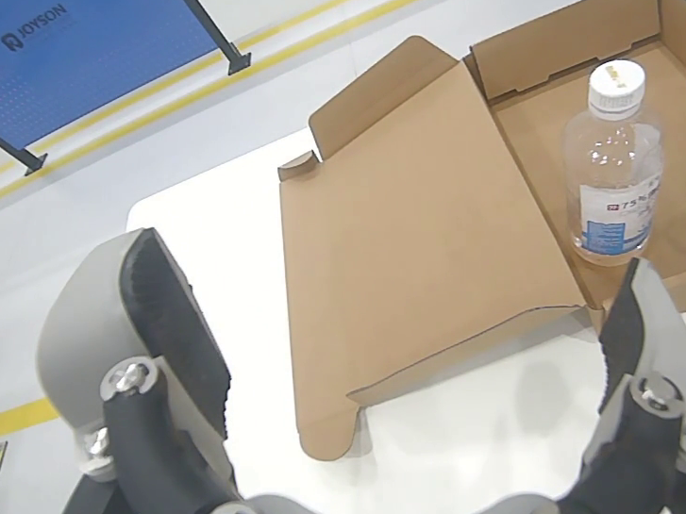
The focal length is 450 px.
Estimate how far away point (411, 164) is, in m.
0.47
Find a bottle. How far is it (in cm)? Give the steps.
Location: (613, 141)
Edge pixels: (565, 165), (663, 159)
Span in the image = sqrt((663 - 565)^2 + (165 - 159)^2) = 98 px
Real span: about 6.0 cm
Depth = focal length * real span / span in the image = 450 * 6.0 / 98 = 27.6 cm
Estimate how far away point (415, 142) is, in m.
0.48
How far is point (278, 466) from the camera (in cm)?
39.4
